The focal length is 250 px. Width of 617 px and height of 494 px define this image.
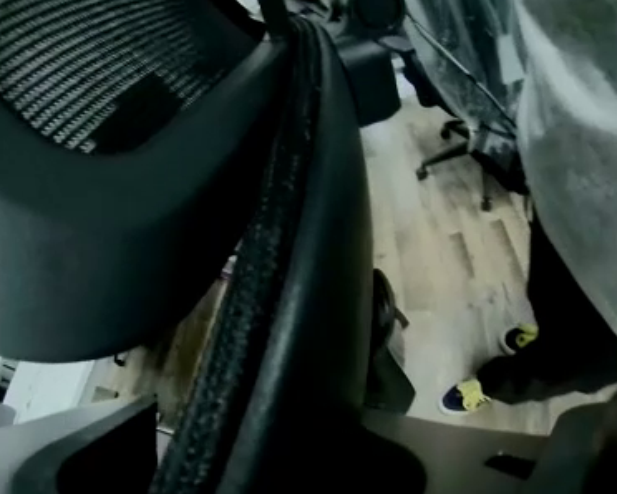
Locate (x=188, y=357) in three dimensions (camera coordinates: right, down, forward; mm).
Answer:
(-683, 665, 1276)

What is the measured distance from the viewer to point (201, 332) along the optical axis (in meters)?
1.36

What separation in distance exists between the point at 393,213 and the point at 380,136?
71.6 cm

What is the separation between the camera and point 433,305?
1013mm

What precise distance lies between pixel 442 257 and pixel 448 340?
1.177 ft

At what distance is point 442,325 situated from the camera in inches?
37.62

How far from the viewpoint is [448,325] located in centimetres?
94.4

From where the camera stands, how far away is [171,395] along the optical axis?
113.9 cm

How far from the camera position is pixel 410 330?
0.99m

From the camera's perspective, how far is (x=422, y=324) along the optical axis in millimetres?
988

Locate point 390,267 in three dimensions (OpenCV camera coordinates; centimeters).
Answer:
(37.6, 9.0, 119.3)

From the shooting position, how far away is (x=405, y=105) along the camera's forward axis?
6.161 ft

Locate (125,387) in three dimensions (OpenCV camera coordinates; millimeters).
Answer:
(-1239, 1016, 1282)

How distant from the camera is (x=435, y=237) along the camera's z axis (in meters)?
1.18
